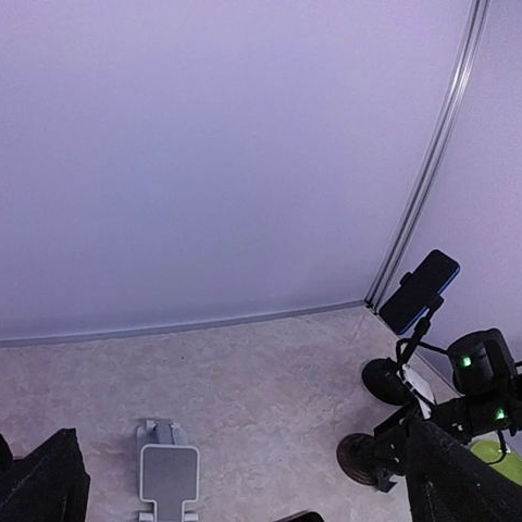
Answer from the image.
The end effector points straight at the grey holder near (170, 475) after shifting 7.7 cm left and 28.4 cm down.
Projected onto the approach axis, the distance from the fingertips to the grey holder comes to 16.8 cm.
